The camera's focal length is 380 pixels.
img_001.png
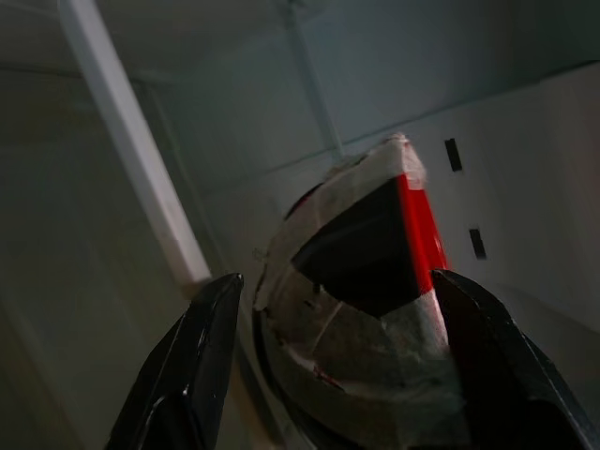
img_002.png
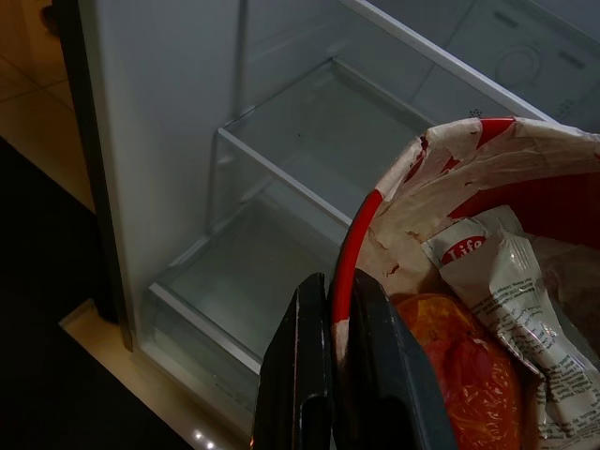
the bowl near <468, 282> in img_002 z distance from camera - 123 mm
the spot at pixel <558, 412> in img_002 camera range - 118 mm
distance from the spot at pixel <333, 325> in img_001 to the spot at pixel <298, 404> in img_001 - 28 mm
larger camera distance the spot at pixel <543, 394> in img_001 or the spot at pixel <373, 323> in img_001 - The spot at pixel <373, 323> in img_001
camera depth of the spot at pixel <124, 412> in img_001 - 64 mm
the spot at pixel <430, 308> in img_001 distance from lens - 94 mm
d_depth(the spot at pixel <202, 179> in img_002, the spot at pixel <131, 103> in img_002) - 168 mm
